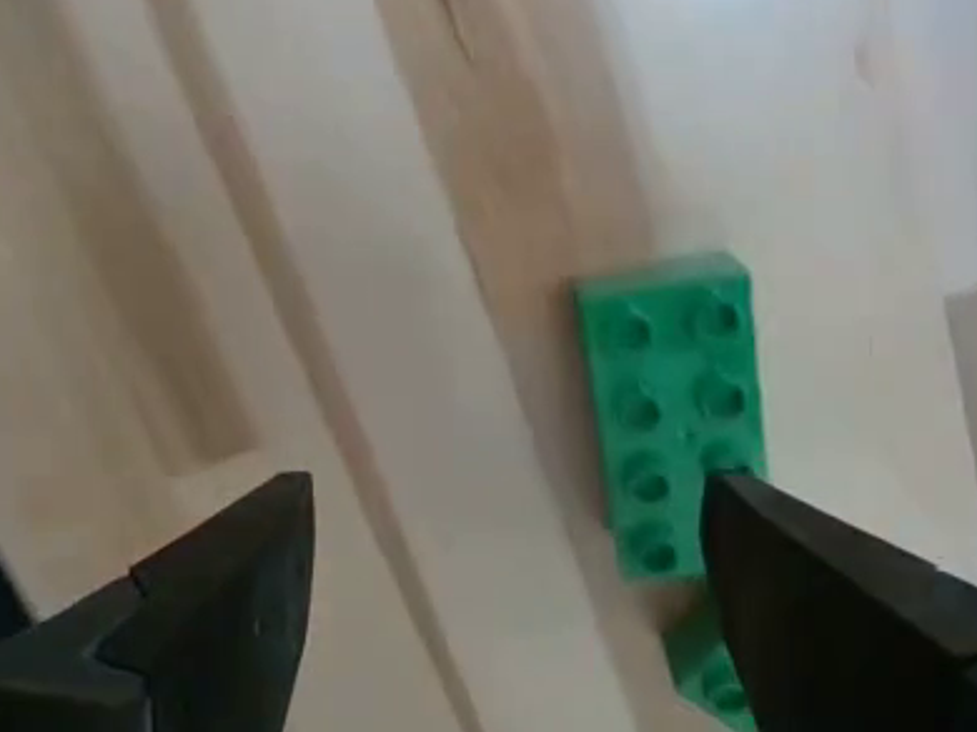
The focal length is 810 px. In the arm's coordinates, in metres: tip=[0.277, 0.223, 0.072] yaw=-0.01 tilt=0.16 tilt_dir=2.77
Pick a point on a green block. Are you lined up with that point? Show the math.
Green block: pixel (677, 407)
Where the gripper would land: (521, 359)
Error right in the picture ~ 0.032 m
Error up in the picture ~ -0.004 m
Picture right, in the arm's axes = (cos(yaw), sin(yaw)) = (cos(-0.01), sin(-0.01)) = (1.000, -0.010)
Picture up, in the arm's axes = (-sin(yaw), cos(yaw)) = (0.010, 1.000)
Move = error right * picture right + error up * picture up = 0.032 * (1.000, -0.010) + (-0.004) * (0.010, 1.000) = (0.032, -0.004) m
Goal = tip + move = (0.277, 0.223) + (0.032, -0.004) = (0.309, 0.219) m
Distance to move = sqrt(0.032**2 + (-0.004)**2) = 0.032 m
Lined up (within 0.02 m)? 0.032 >= 0.02, so no
